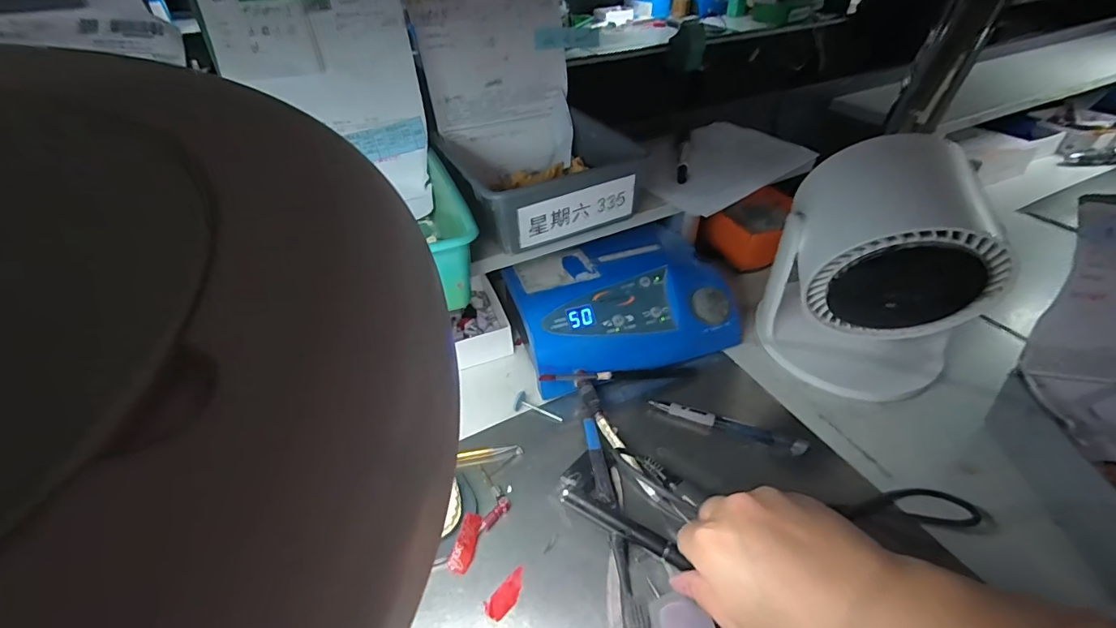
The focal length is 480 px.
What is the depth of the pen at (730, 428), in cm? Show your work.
Edges: (648, 403), (807, 451)
Actual span parallel to the image plane ~ 14.9 cm
Span in pixels = sqrt((807 - 648)**2 + (451 - 403)**2) = 166 px
Depth = focal length * actual span / span in pixels = 480 * 14.9 / 166 = 43.1 cm
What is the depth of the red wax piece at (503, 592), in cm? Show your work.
Edges: (523, 569), (485, 615)
Actual span parallel to the image plane ~ 4.1 cm
Span in pixels = sqrt((523 - 485)**2 + (615 - 569)**2) = 60 px
Depth = focal length * actual span / span in pixels = 480 * 4.1 / 60 = 32.8 cm
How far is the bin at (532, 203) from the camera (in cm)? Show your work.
Edges: (462, 193), (646, 154)
Actual span parallel to the image plane ~ 18.1 cm
Span in pixels = sqrt((646 - 462)**2 + (193 - 154)**2) = 188 px
Depth = focal length * actual span / span in pixels = 480 * 18.1 / 188 = 46.2 cm
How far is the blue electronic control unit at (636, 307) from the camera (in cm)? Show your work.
Edges: (526, 338), (723, 277)
Actual span parallel to the image plane ~ 21.8 cm
Span in pixels = sqrt((723 - 526)**2 + (338 - 277)**2) = 206 px
Depth = focal length * actual span / span in pixels = 480 * 21.8 / 206 = 50.8 cm
